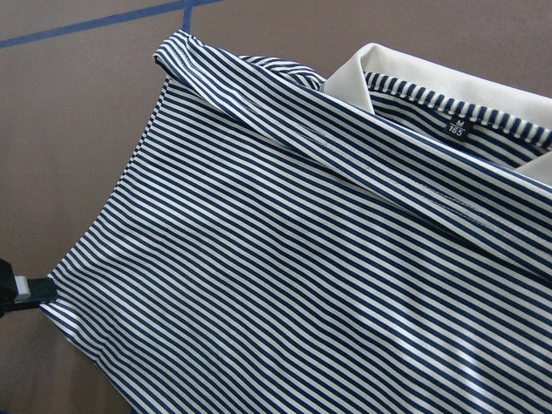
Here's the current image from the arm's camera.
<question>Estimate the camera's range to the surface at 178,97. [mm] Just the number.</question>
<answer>313</answer>
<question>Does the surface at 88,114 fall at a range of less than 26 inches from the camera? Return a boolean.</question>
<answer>true</answer>
